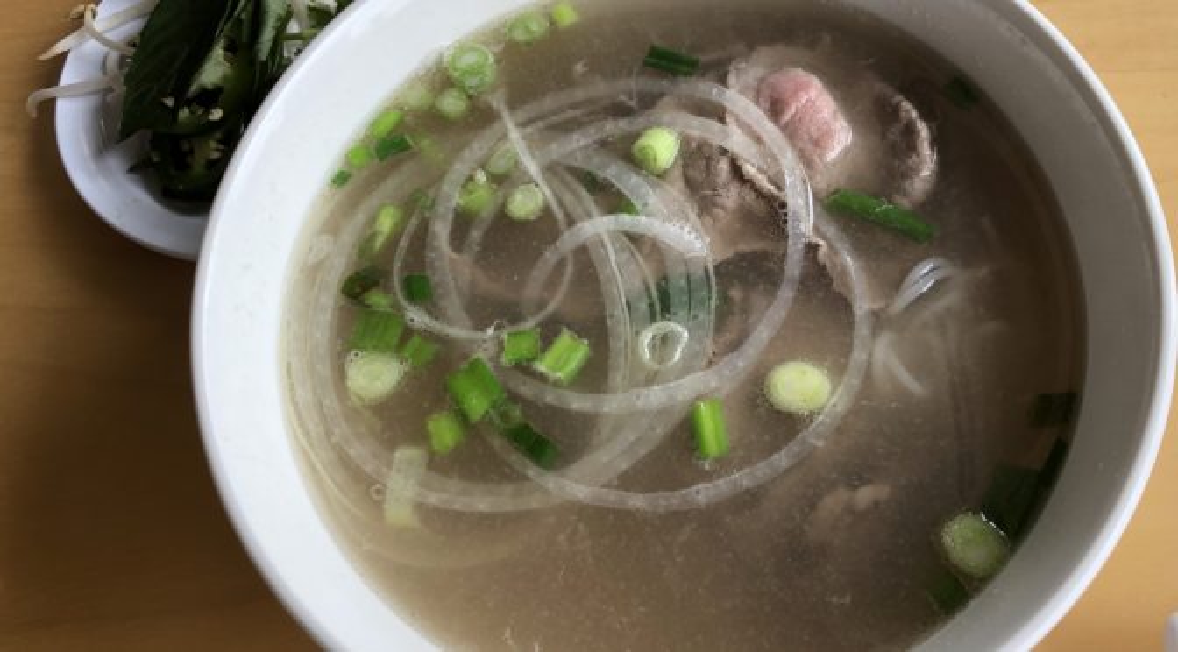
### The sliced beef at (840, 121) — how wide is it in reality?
32 mm

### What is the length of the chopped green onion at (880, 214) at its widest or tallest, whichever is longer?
23 mm

